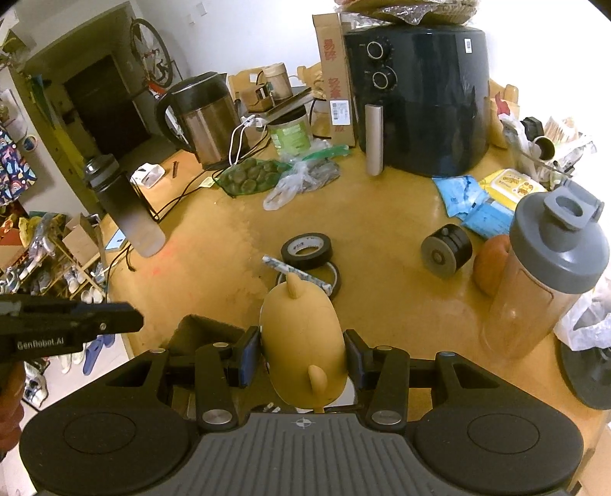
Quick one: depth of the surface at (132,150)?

about 383.3cm

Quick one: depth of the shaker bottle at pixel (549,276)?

about 14.2cm

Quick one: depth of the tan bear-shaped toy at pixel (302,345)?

about 10.5cm

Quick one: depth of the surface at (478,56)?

about 34.9cm

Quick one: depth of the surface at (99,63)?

about 284.1cm

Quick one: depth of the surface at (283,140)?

about 62.5cm

